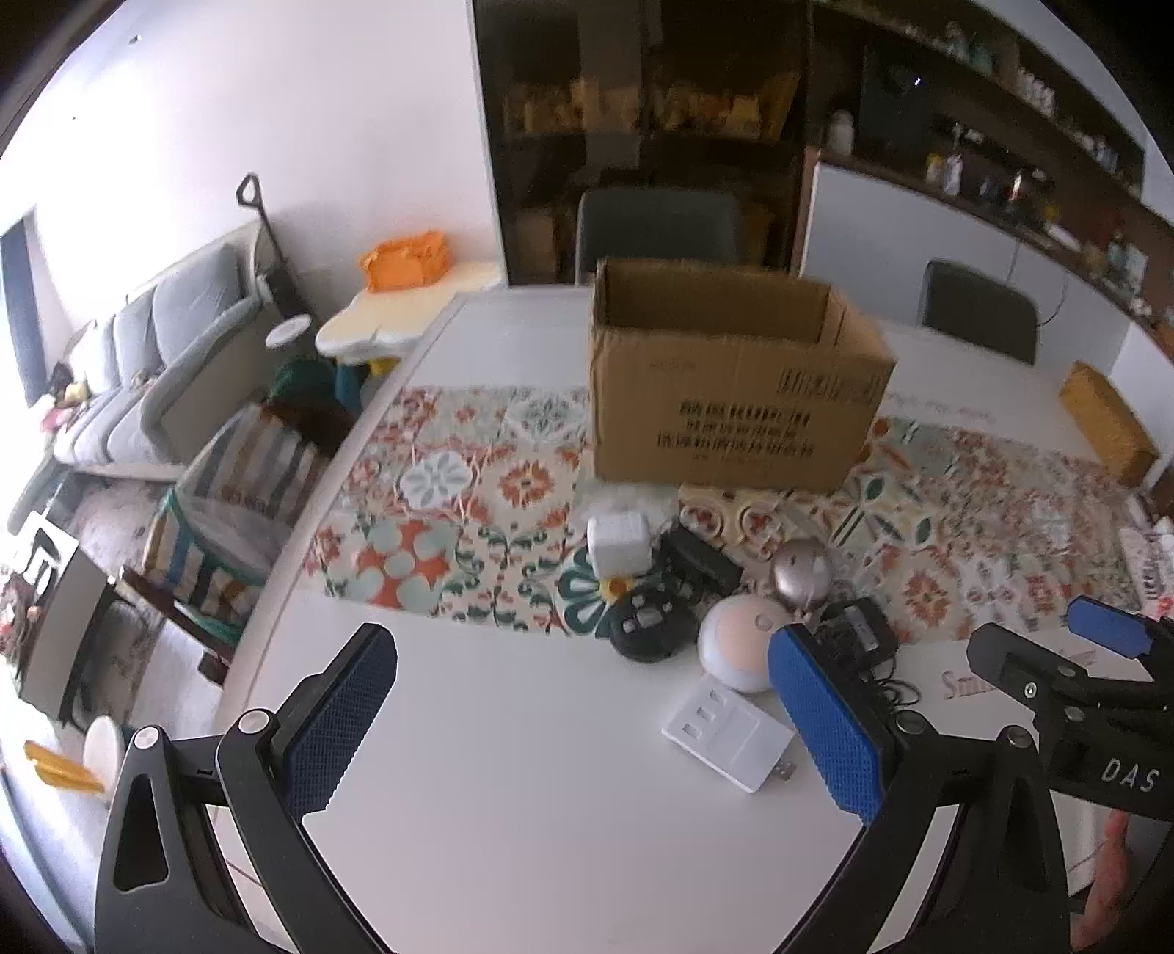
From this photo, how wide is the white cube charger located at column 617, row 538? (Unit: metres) 0.044 m
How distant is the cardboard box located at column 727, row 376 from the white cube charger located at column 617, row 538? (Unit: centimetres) 13.7 cm
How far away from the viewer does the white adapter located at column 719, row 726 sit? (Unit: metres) 0.246 m
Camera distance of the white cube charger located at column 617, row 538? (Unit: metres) 0.310 m
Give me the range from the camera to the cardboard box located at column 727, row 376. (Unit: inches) 11.6 in
